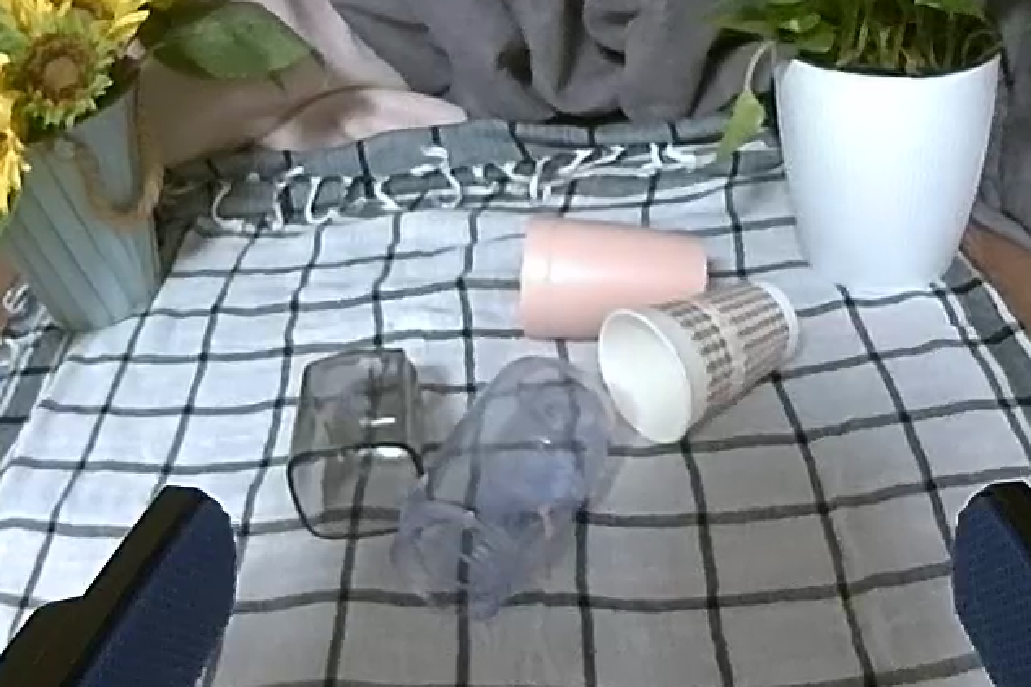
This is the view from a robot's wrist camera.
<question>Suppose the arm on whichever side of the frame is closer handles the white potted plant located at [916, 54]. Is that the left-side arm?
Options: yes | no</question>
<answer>no</answer>
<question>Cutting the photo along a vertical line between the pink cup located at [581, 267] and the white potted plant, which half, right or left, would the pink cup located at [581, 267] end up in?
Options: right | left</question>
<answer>left</answer>
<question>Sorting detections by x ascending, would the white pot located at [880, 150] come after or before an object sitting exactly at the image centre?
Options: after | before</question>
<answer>after</answer>
